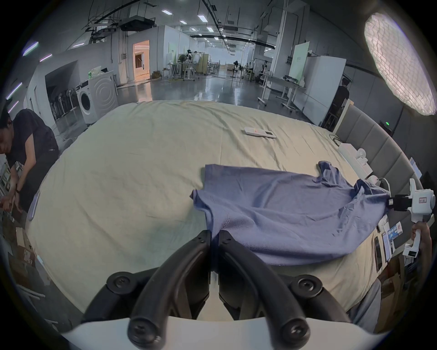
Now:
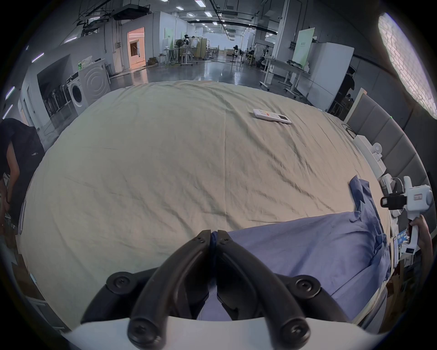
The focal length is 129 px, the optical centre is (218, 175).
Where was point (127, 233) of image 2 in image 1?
[151, 210]
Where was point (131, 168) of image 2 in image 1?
[153, 168]
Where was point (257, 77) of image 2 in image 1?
[256, 92]
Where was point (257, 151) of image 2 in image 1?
[244, 159]
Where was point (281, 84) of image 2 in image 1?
[278, 99]
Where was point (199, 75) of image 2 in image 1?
[201, 91]
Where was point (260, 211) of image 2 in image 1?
[243, 197]
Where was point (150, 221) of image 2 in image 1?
[169, 201]
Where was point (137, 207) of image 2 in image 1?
[159, 193]
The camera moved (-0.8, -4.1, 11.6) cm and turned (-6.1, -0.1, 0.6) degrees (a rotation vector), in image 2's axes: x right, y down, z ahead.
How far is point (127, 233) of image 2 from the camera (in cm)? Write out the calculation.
Match in image 1: (151, 210)
Lens distortion: too large to triangulate
Depth ≈ 16.1 cm
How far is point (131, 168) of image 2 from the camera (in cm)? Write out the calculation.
Match in image 1: (153, 168)
Lens distortion: too large to triangulate
Depth ≈ 23.5 cm
